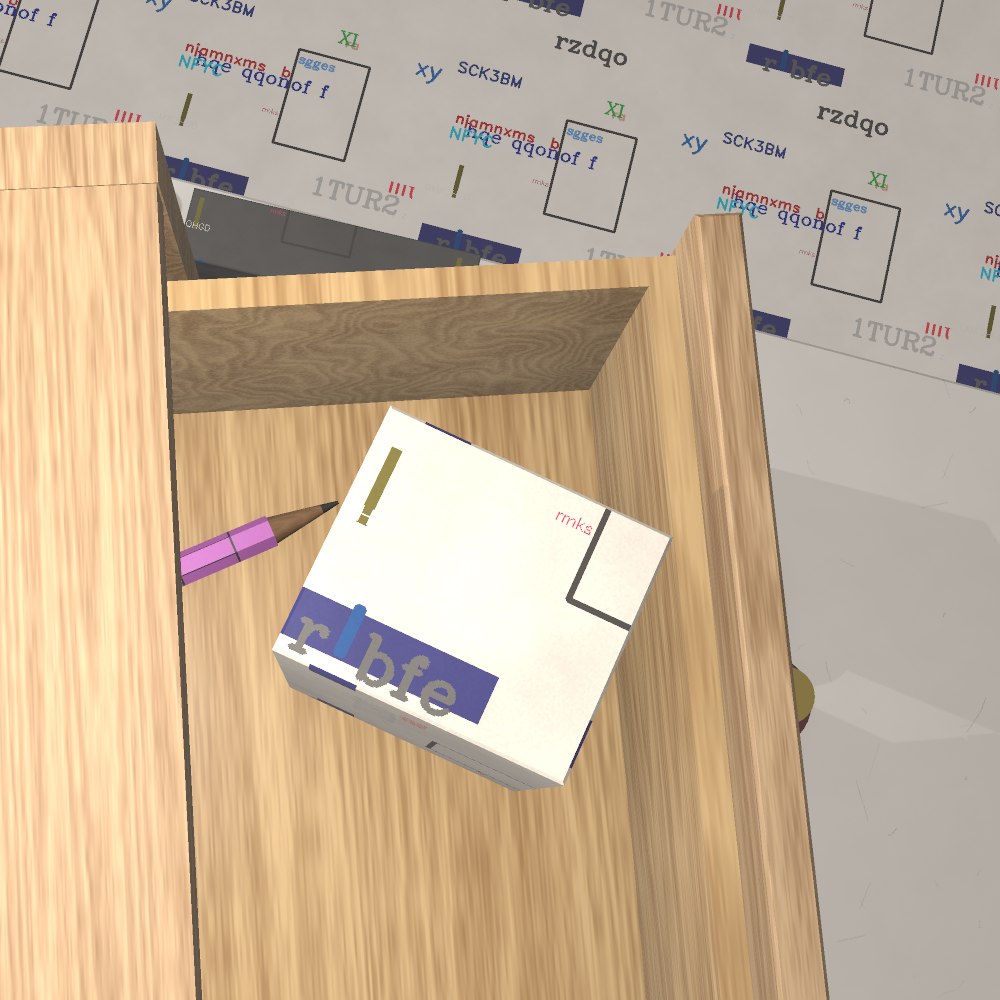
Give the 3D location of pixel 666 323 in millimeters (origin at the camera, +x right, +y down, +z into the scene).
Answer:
(44, -46, 439)

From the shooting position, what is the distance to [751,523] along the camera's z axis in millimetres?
404

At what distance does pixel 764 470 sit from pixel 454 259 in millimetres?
639

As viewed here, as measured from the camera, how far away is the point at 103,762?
1.195ft

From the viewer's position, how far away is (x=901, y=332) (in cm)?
200.7

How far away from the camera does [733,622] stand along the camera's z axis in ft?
1.329

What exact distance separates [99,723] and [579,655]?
0.375 ft

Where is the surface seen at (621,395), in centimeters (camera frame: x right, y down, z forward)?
(3.6, -3.1, 49.1)

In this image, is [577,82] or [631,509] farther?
[577,82]

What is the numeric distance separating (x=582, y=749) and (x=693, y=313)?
0.163m

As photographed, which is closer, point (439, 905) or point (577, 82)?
point (439, 905)

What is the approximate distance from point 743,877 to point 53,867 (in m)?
0.165

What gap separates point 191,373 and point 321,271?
0.536 m

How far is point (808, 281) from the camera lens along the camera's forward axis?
200.8 centimetres

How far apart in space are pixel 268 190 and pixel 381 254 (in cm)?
99.3

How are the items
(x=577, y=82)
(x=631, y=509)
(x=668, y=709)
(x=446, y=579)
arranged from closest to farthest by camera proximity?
(x=446, y=579)
(x=668, y=709)
(x=631, y=509)
(x=577, y=82)

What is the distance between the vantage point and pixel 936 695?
104.4 cm

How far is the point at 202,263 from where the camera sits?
1012 mm

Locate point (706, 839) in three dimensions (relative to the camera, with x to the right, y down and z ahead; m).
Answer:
(0.051, 0.084, 0.416)

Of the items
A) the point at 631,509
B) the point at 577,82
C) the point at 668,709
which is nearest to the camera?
the point at 668,709

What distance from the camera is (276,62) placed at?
1.999 metres

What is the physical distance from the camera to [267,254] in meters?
1.014
